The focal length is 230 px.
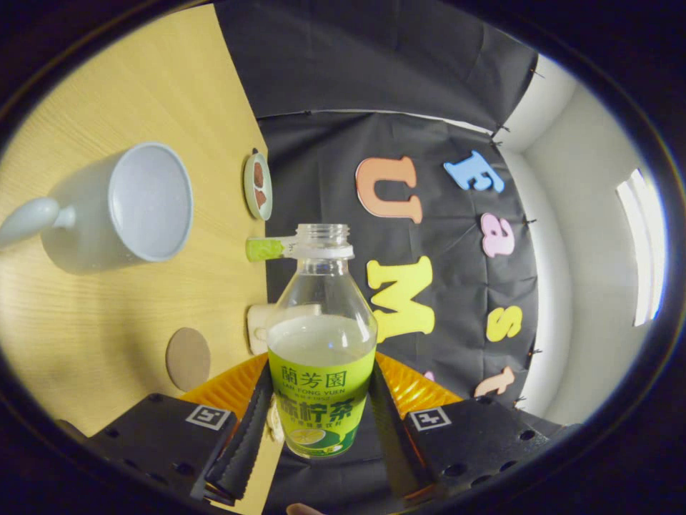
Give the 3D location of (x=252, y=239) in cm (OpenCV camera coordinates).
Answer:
(-20.5, -4.9, 49.5)

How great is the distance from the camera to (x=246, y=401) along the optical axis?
7.6 cm

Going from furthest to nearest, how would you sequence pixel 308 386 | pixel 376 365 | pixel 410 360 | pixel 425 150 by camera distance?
pixel 425 150
pixel 410 360
pixel 376 365
pixel 308 386

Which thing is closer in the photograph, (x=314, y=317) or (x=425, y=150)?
(x=314, y=317)

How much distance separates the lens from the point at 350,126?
0.822 metres

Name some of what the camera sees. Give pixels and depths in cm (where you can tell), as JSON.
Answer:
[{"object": "white handled cup", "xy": [125, 207]}, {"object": "round brown coaster", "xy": [188, 358], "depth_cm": 22.0}, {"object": "pale wooden table", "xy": [74, 314]}, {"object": "green label", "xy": [323, 405], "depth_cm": 9.5}]

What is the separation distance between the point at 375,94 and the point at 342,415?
1.142m

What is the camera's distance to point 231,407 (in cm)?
6.9

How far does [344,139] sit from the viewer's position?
0.804 metres

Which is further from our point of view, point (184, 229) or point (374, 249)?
point (374, 249)

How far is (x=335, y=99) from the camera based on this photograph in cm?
75.1

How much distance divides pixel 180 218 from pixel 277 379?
134mm

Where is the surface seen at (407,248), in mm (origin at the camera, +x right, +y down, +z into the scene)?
(230, -37, 794)

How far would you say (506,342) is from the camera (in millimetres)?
787

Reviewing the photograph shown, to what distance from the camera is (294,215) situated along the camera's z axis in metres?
0.735

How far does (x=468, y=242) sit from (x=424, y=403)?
914 millimetres

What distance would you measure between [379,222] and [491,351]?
0.813 m

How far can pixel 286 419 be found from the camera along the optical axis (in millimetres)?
106
